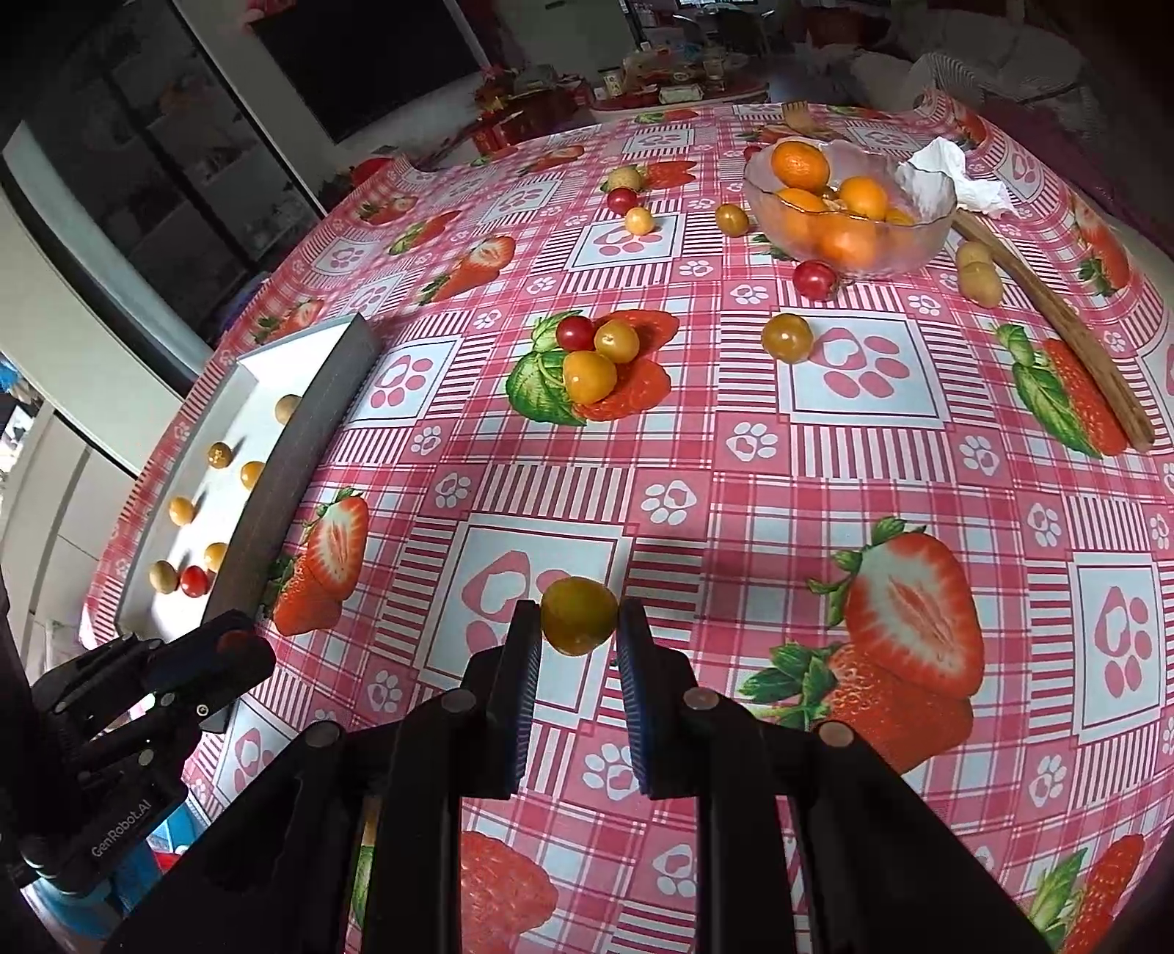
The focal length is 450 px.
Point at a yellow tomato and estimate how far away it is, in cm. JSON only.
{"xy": [580, 610], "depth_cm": 11.7}
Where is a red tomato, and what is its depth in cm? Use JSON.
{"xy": [577, 332], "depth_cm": 20.4}
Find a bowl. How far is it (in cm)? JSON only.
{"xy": [858, 246], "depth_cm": 15.7}
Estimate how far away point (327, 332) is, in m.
0.29
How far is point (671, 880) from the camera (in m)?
0.10
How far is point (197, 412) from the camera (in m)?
0.34
